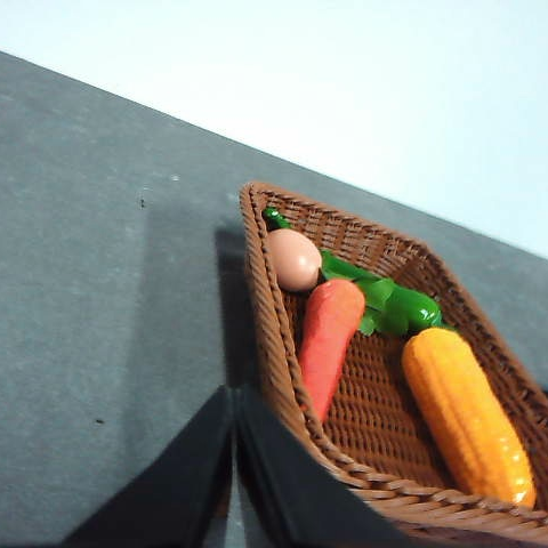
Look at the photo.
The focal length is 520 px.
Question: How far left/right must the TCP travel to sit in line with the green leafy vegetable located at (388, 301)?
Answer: I need to move sideways to line up with the green leafy vegetable located at (388, 301), and the move is 120 mm to the right.

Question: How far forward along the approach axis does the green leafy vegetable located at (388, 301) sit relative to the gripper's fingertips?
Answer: The approach-axis offset between the TCP and the green leafy vegetable located at (388, 301) is 271 mm.

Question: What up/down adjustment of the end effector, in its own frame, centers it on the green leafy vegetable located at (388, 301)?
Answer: The up/down move of the end effector in its own frame that lines it up with the green leafy vegetable located at (388, 301) is 93 mm down.

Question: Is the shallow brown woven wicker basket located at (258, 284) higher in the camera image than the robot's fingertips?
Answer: Yes.

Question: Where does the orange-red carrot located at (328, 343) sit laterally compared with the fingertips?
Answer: Lining my fingers up with the orange-red carrot located at (328, 343) takes a sideways move of 58 mm to the right.

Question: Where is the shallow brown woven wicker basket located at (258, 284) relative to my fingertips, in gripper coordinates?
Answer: The TCP reaches the shallow brown woven wicker basket located at (258, 284) after a tool-frame translation of 13 mm to the right, 44 mm down and 185 mm forward.

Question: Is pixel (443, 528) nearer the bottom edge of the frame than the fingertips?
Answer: Yes.

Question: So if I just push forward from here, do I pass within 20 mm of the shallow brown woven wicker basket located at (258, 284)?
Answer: No

